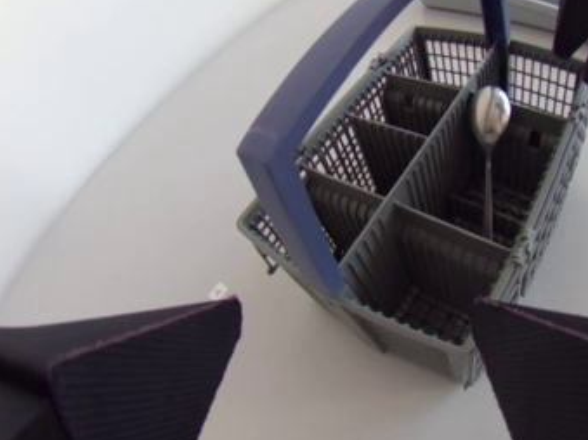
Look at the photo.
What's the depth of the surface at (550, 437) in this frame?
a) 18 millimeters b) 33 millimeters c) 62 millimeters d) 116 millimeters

c

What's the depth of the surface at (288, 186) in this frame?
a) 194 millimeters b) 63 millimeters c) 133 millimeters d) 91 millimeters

c

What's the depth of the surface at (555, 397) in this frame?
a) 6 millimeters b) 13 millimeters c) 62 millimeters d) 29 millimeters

c

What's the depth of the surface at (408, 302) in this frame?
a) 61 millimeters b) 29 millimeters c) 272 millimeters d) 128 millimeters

c

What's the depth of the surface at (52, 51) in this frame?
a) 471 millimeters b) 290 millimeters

a

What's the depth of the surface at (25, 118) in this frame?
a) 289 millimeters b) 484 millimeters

b

